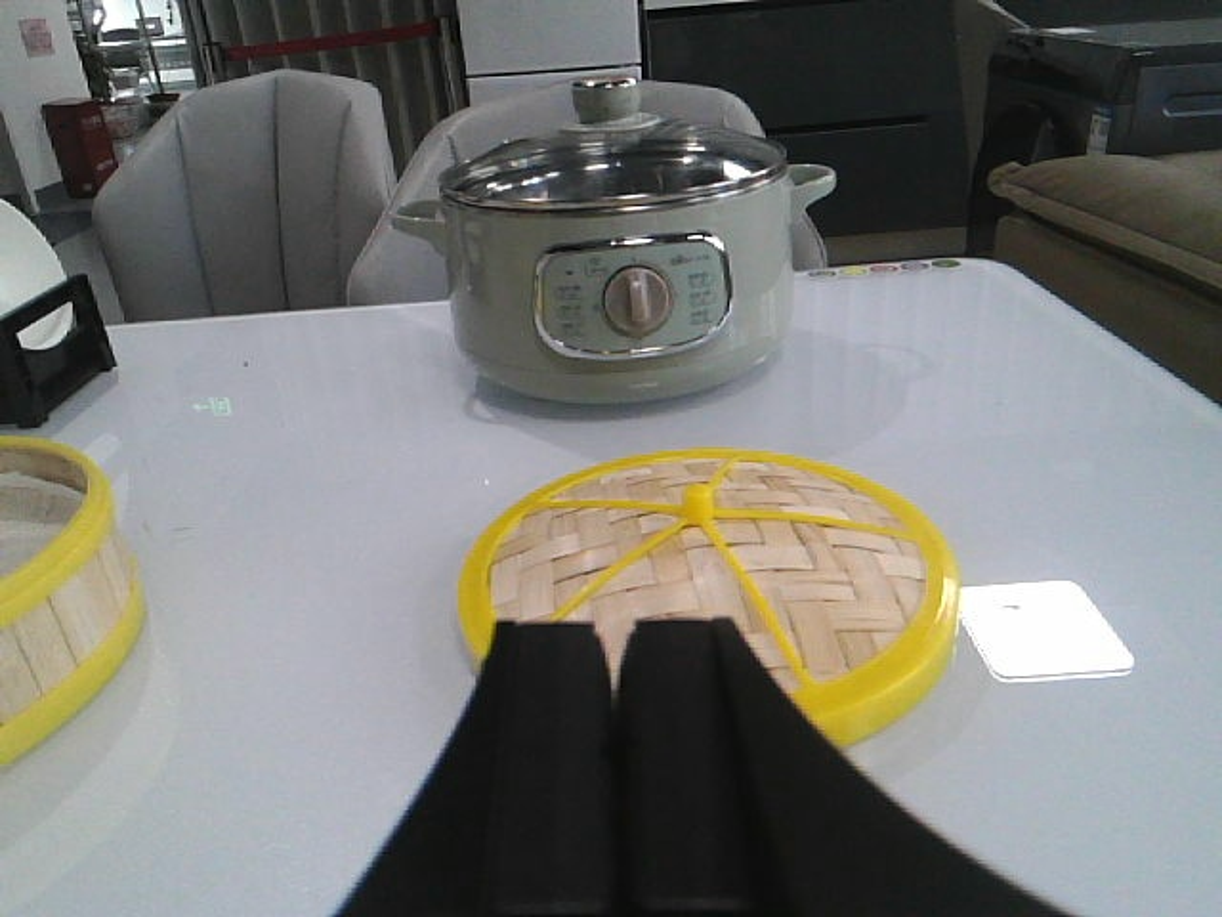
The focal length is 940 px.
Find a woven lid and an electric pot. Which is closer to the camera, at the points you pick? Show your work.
Woven lid: pixel (829, 572), depth ≈ 39.1 cm
Electric pot: pixel (617, 249), depth ≈ 55.6 cm
Comparison: 39.1 < 55.6
Closer to the camera: woven lid
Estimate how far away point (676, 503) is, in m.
0.44
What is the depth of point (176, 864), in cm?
32.3
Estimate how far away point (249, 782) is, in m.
0.35
